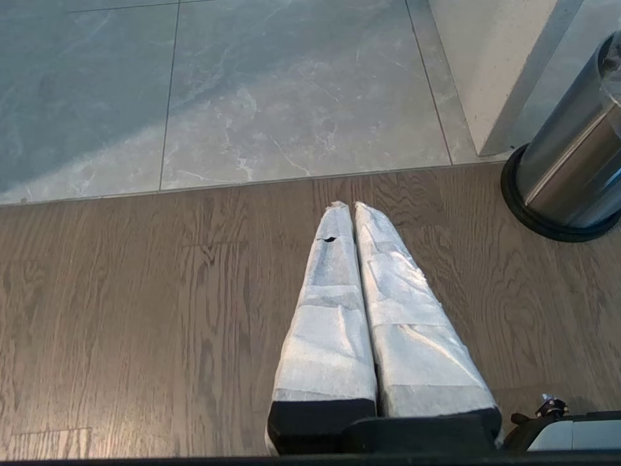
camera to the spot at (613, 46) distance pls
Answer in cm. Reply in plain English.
Seen from the camera, the spot at (613, 46) lies at a depth of 57.5 cm.
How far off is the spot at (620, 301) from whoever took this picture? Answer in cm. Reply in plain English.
The spot at (620, 301) lies at roughly 73.2 cm from the camera.
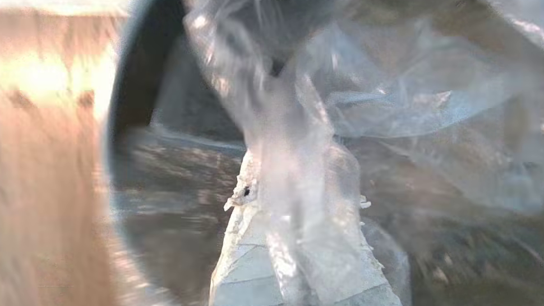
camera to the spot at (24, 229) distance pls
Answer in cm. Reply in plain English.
Seen from the camera, the spot at (24, 229) lies at a depth of 63.0 cm.
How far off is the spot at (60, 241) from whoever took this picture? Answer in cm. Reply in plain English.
The spot at (60, 241) lies at roughly 60.3 cm from the camera.
